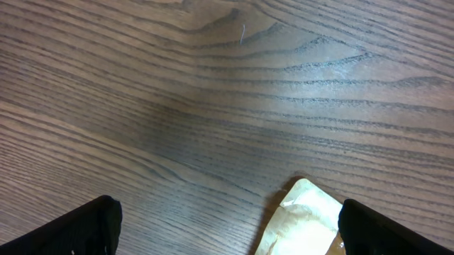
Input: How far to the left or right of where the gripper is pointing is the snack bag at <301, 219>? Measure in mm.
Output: About 55 mm right, I think.
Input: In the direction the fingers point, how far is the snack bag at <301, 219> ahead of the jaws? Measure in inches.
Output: Approx. 2 in.
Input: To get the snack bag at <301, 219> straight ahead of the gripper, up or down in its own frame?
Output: You'd move down.
